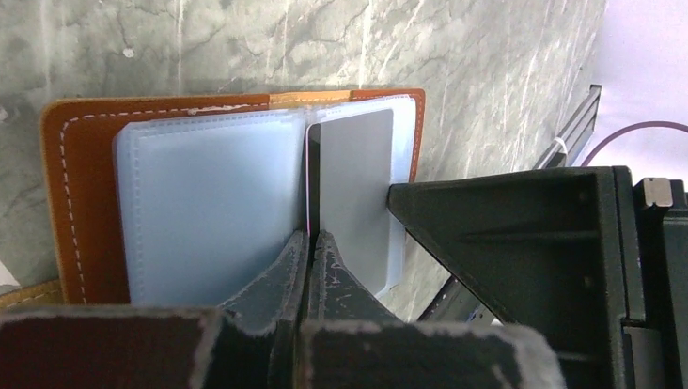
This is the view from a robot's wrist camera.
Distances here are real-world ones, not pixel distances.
**Distance, pixel (x=182, y=94) to pixel (x=93, y=0)?**
0.028 metres or so.

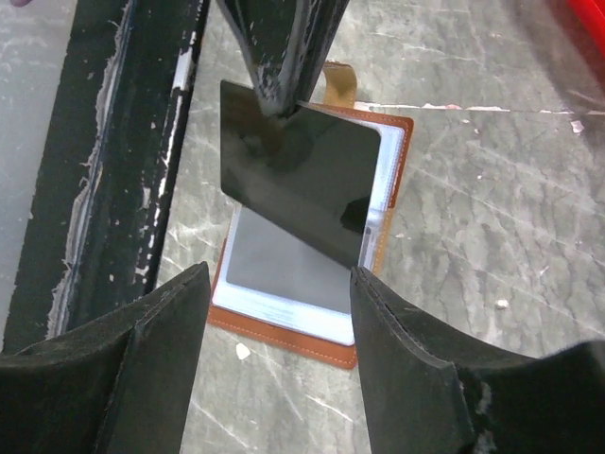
**Distance, pixel (x=269, y=239) to pixel (x=409, y=205)?**
0.090 metres or so.

